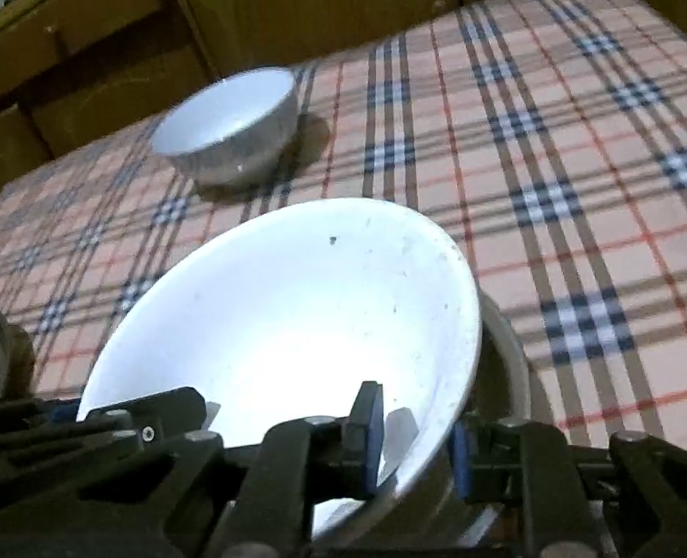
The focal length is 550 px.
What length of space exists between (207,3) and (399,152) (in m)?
0.475

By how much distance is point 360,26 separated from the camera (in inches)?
27.41

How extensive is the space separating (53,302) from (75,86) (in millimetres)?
534

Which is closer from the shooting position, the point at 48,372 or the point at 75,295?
the point at 48,372

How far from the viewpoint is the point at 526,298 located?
10.55 inches

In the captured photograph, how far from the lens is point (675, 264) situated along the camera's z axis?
0.244 m

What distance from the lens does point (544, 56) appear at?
1.462ft

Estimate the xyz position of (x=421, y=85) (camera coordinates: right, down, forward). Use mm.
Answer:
(69, -177, 475)

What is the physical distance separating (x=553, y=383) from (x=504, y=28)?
427 millimetres

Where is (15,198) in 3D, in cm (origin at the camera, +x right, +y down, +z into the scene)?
(-46.8, -10.9, 66.9)

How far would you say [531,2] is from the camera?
54.8 cm

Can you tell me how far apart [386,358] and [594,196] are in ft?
0.629

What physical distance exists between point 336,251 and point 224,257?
0.158 feet

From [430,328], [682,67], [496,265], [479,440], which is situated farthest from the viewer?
[682,67]

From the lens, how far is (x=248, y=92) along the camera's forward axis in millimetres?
465

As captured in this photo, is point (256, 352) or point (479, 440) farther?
point (256, 352)

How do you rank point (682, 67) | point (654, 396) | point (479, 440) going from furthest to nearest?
1. point (682, 67)
2. point (654, 396)
3. point (479, 440)

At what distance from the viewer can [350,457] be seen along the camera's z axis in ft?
0.314

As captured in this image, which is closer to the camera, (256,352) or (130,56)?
(256,352)

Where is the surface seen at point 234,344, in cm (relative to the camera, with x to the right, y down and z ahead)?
(-4.5, 2.7, 22.0)

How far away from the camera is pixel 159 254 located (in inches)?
16.66

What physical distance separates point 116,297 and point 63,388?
8.5 centimetres

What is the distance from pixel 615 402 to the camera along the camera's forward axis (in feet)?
0.689
